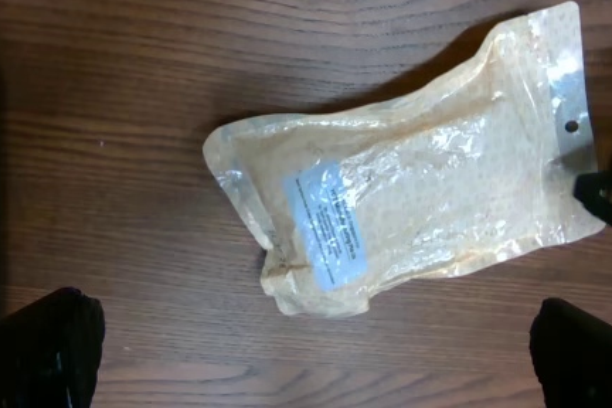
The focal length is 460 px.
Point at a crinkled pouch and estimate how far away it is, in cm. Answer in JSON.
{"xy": [403, 189], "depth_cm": 26.6}
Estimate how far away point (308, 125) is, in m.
0.259
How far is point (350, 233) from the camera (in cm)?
26.4
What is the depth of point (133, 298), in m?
0.299
